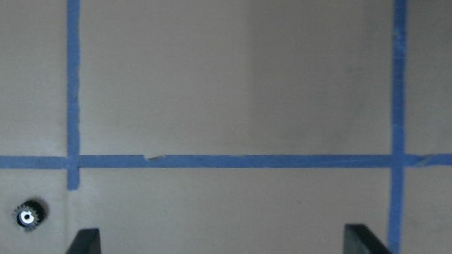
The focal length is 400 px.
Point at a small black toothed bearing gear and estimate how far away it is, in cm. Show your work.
Location: (30, 214)
Edge pixels: (18, 225), (40, 203)
Span in the image = √((40 − 18)² + (225 − 203)²) = 31 px
True span ≈ 2.3 cm
Depth = focal length × true span ÷ span in the image = 400 × 2.3 ÷ 31 = 29.7 cm
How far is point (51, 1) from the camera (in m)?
0.301
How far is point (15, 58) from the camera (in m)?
0.305
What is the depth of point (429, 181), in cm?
29.9
